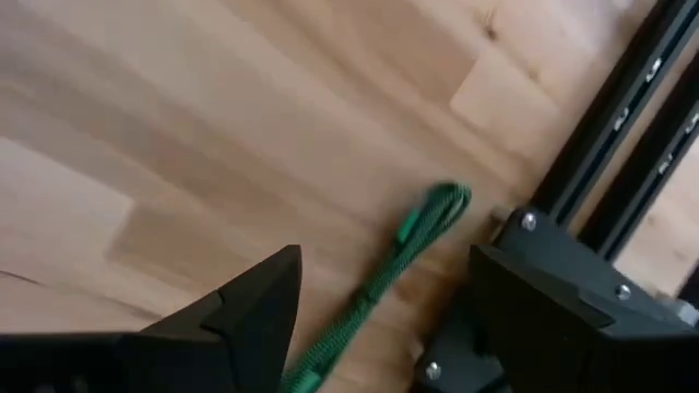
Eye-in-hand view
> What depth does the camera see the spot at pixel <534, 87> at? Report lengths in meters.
0.218
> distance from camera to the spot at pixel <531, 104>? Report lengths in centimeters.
22.0
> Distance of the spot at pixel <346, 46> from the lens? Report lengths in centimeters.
18.3
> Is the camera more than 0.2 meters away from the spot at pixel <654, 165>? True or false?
True
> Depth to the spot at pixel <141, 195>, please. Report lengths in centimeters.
17.2
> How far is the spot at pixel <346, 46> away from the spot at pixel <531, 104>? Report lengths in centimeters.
12.2
